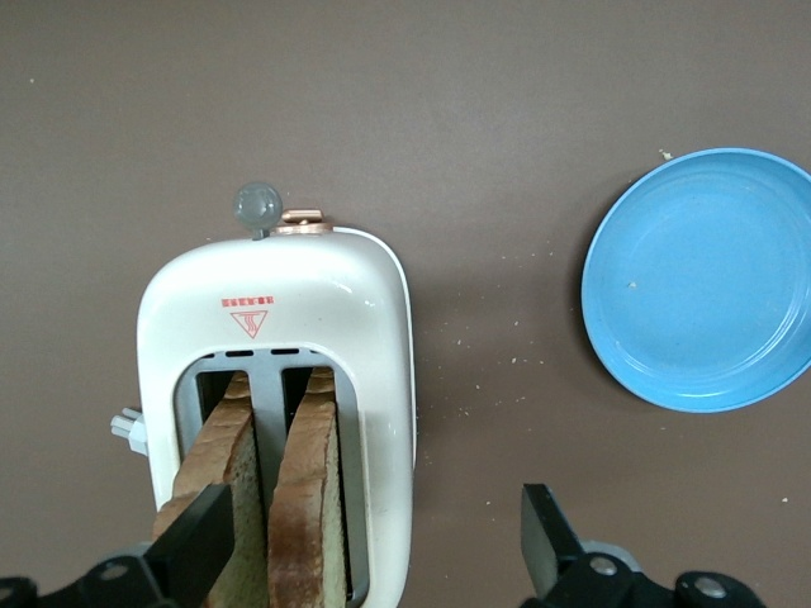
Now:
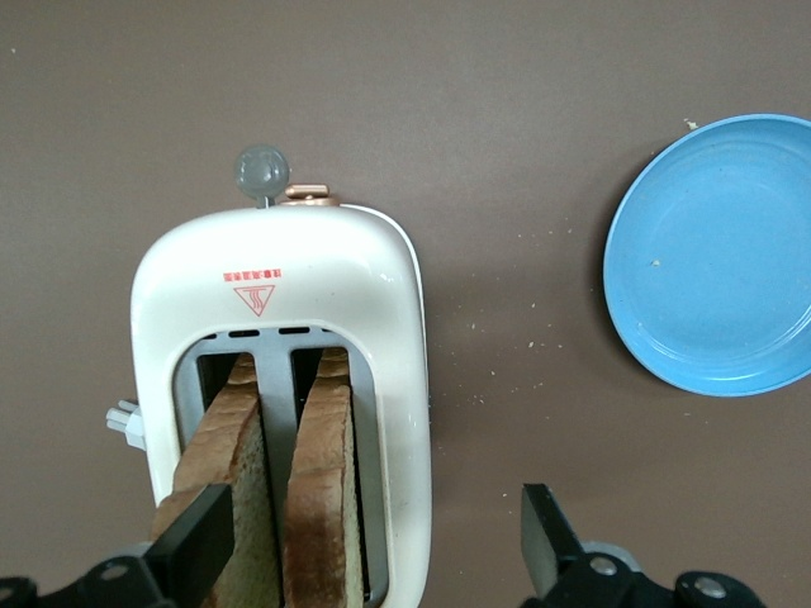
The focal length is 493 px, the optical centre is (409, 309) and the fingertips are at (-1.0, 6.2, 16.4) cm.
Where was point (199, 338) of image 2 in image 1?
[199, 357]
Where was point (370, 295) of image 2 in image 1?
[354, 320]
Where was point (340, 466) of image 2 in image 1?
[321, 477]
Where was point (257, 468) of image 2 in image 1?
[250, 476]
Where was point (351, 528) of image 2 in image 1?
[332, 532]
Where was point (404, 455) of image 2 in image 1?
[385, 466]
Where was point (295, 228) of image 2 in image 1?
[287, 258]
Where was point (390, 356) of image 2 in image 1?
[372, 375]
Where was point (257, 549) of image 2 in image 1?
[248, 550]
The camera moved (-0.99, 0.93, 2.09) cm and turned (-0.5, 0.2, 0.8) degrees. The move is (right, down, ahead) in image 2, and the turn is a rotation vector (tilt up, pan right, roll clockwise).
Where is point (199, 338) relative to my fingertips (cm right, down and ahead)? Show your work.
Match in image 1: (199, 357)
Lens distortion: small
With the camera's turn undone = (199, 357) rotated by (0.5, -0.2, -0.8) degrees = (198, 356)
Shift in y = 356 - 338 = 18 px
Pixels from centre = 356 - 309 = 47 px
Depth = (focal length * move down - pixels from centre * move ahead) / shift = (493 * 0.93 - 47 * 2.09) / 18 = (458.49 - 98.23) / 18 = 360.26 / 18 = 20.0 cm
Right of the camera = (x - centre x) * depth / focal length = (199 - 409) * 20.0 / 493 = -8.5 cm
Down from the camera = (y - centre y) * depth / focal length = (338 - 309) * 20.0 / 493 = 1.2 cm
Offset = (right, down, depth) - fingertips = (-8.5, 1.2, 20.0) - (-1.0, 6.2, 16.4) = (-7.5, -5.0, 3.6) cm
Between the fingers? no
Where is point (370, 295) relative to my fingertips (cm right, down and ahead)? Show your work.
Match in image 1: (354, 320)
Lens distortion: small
With the camera's turn undone = (354, 320) rotated by (0.5, -0.2, -0.8) degrees = (352, 316)
Shift in y = 316 - 295 = 21 px
Pixels from centre = 316 - 309 = 7 px
Depth = (focal length * move down - pixels from centre * move ahead) / shift = (493 * 0.93 - 7 * 2.09) / 21 = (458.49 - 14.63) / 21 = 443.86 / 21 = 21.1 cm
Right of the camera = (x - centre x) * depth / focal length = (370 - 409) * 21.1 / 493 = -1.7 cm
Down from the camera = (y - centre y) * depth / focal length = (295 - 309) * 21.1 / 493 = -0.6 cm
Offset = (right, down, depth) - fingertips = (-1.7, -0.6, 21.1) - (-1.0, 6.2, 16.4) = (-0.7, -6.8, 4.7) cm
Between the fingers? no
